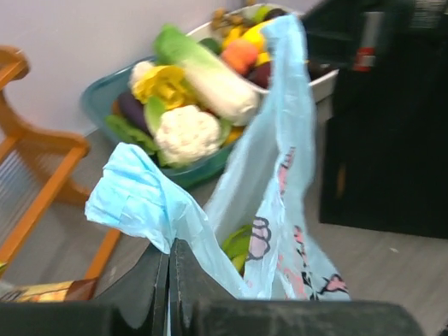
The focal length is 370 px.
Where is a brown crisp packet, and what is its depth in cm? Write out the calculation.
Position in the image: (74, 291)
Edges: (0, 297), (94, 289)
Apparent size = sqrt((94 - 0)**2 + (297 - 289)**2) = 94 px
Actual size ~ 12.5 cm
Depth = focal length * actual size / apparent size = 370 * 12.5 / 94 = 49.2 cm
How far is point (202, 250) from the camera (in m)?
0.150
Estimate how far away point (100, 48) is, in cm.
77.2
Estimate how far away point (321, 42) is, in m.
0.343
